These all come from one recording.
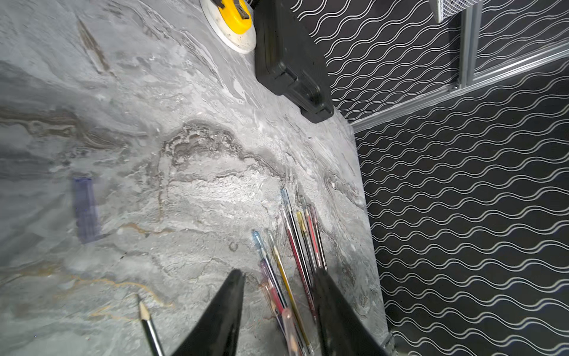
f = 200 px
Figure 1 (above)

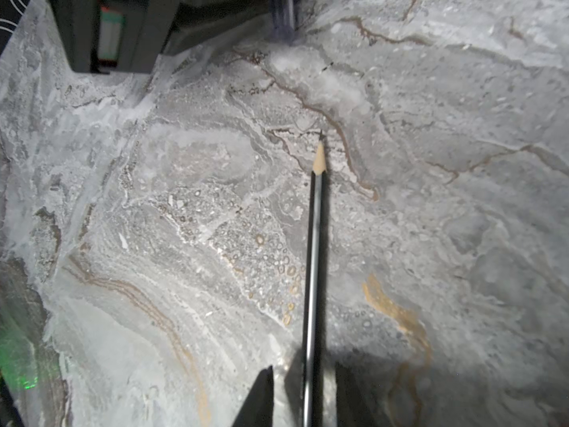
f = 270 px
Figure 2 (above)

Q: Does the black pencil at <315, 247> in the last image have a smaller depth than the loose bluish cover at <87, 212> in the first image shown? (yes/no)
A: yes
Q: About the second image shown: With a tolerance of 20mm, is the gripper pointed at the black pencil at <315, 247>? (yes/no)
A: no
